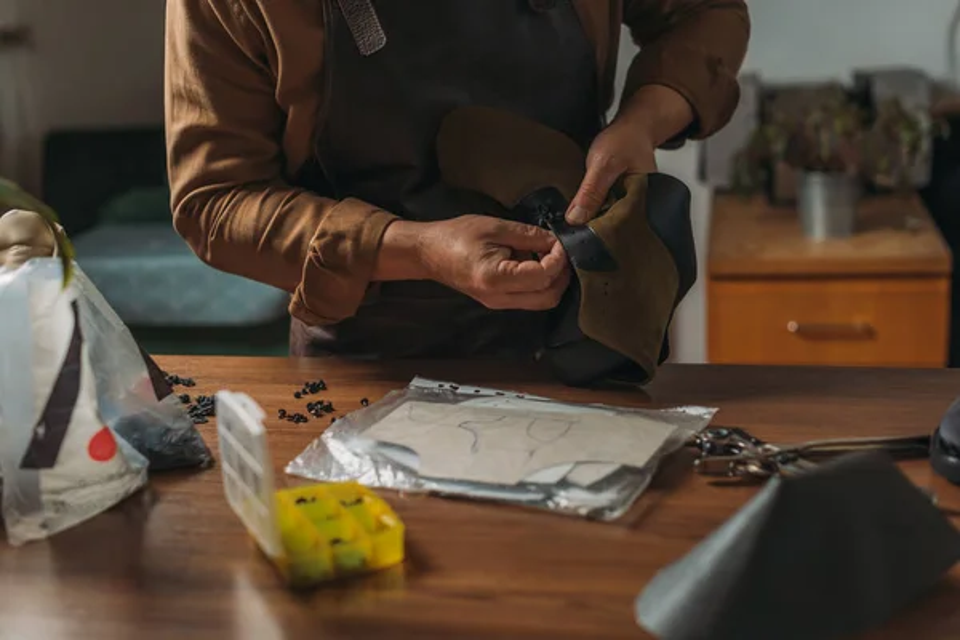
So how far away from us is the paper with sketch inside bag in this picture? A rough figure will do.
Close to 1.5 metres.
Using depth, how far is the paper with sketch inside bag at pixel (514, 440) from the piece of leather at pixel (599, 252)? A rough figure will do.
0.2 metres
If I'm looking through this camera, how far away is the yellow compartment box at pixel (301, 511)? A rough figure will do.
1.3 metres.
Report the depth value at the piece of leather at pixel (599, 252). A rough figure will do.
Roughly 1.6 metres from the viewpoint.
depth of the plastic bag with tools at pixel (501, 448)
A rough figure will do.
That's 1.5 metres.
